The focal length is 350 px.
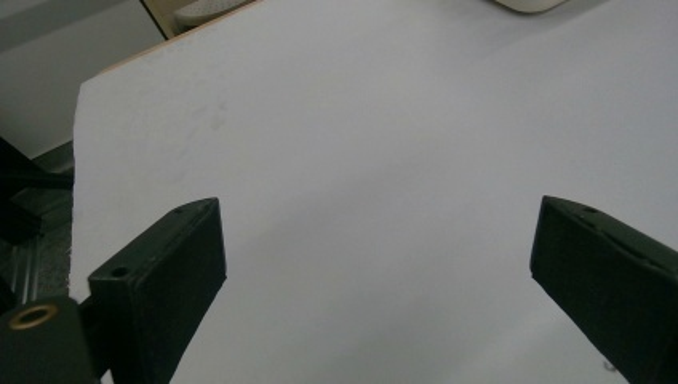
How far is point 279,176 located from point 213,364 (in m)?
0.112

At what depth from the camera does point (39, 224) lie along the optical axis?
115.2 centimetres

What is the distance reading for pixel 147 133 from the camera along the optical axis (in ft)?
0.938

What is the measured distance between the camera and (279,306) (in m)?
0.172

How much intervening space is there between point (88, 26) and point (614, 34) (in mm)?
1367

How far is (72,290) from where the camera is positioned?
0.204 m

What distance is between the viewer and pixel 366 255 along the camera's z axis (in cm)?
17.8

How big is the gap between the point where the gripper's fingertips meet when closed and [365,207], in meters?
0.084

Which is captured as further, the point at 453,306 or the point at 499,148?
the point at 499,148

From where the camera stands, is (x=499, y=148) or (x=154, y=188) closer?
(x=499, y=148)

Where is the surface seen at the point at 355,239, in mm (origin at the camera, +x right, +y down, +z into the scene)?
(10, 26, 185)

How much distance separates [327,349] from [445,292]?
60 mm

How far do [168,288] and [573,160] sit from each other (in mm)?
202

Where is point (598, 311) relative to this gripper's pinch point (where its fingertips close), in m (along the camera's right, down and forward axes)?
(0.045, 0.019, -0.039)

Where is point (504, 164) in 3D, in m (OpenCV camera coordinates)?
(0.094, -0.015, 0.194)

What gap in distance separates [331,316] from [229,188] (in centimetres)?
11.2

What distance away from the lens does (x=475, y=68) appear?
0.248 meters

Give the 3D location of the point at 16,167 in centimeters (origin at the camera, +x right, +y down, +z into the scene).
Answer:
(-98.3, -7.4, 105.2)

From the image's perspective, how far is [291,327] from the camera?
0.539ft

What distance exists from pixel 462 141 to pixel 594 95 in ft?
0.282

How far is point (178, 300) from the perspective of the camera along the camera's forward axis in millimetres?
72

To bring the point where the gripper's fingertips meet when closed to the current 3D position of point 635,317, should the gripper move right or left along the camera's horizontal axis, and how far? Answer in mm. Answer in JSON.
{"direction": "right", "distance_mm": 46}

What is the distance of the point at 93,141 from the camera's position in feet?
0.971

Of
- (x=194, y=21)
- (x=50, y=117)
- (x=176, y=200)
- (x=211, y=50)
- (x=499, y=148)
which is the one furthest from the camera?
(x=194, y=21)

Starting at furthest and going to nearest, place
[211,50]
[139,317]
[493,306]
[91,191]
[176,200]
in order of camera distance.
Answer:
[211,50] → [91,191] → [176,200] → [493,306] → [139,317]

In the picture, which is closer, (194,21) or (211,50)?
(211,50)

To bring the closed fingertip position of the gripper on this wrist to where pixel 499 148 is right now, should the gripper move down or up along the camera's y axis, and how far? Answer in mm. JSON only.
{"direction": "up", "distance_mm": 32}
